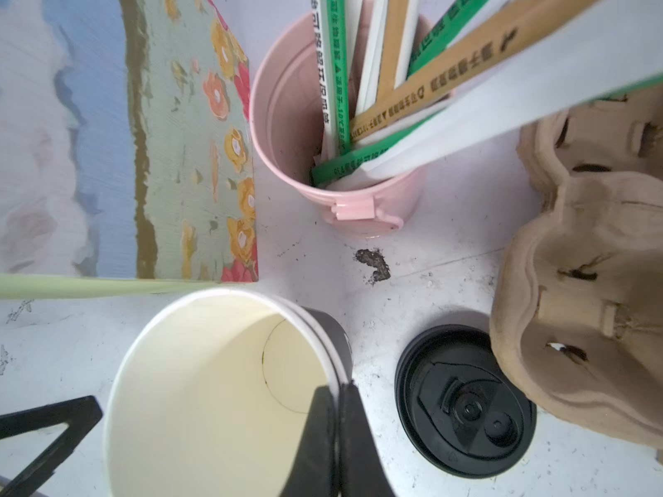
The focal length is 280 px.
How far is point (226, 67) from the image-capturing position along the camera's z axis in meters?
0.217

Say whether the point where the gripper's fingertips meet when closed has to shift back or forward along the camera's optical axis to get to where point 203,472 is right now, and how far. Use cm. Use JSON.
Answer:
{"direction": "forward", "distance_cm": 2.5}

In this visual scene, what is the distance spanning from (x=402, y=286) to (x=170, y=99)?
0.193 meters

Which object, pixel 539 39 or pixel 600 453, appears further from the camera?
pixel 600 453

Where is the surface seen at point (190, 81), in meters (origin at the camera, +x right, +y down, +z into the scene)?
(-0.088, -0.098, 0.172)

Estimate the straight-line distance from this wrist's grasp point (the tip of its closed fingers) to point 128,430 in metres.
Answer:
0.077

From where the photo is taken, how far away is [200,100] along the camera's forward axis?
18.2 cm

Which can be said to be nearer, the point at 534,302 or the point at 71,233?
the point at 71,233

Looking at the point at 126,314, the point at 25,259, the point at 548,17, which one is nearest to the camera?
the point at 548,17

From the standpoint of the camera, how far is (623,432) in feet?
0.443

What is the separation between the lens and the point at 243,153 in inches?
9.39

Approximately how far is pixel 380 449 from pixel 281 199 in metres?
0.203

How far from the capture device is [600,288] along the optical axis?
0.176 metres

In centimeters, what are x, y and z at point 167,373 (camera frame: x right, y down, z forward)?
(-6.9, 4.9, 11.8)

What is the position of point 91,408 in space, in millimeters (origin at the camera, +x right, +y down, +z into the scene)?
(-143, 90, 170)

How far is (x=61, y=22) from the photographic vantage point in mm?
103

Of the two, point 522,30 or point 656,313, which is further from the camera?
point 656,313

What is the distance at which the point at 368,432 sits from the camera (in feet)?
0.236

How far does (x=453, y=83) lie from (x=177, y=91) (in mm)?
152

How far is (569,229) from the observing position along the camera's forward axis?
15.6cm

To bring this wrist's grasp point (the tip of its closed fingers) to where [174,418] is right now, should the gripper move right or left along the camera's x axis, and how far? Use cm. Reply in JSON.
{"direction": "left", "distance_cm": 6.7}

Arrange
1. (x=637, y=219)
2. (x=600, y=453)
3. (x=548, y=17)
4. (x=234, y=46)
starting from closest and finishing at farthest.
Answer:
(x=548, y=17)
(x=637, y=219)
(x=600, y=453)
(x=234, y=46)

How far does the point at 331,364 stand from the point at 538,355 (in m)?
0.154

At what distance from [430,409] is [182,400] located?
147 mm

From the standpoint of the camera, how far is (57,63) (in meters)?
0.102

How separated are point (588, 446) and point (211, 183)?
0.301m

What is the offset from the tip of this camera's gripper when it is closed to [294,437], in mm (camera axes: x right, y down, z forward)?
(-20, 50, 61)
